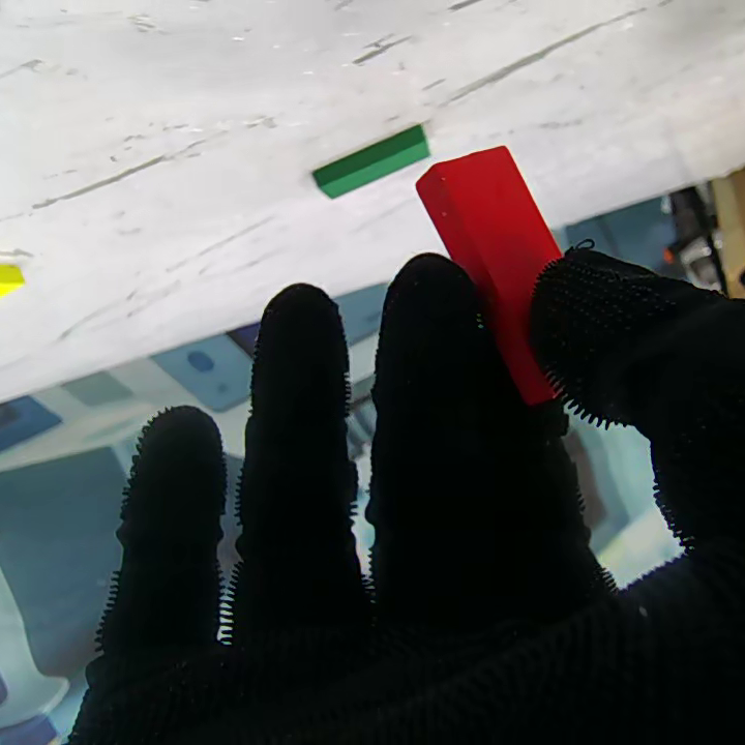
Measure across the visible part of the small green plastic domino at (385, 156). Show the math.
Real span ≈ 4.1 cm
Opposite edges: (319, 187), (425, 139)
Span in the image = sqrt((425 - 319)^2 + (187 - 139)^2) = 116 px
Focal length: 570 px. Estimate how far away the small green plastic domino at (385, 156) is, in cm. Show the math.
Depth = focal length * real span / span in the image = 570 * 4.1 / 116 = 20.1 cm
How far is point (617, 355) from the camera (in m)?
0.079
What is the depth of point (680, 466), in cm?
6.9
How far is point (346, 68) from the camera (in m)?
0.143
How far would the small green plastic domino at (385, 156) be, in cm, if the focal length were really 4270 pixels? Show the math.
Depth = focal length * real span / span in the image = 4270 * 4.1 / 116 = 150.9 cm
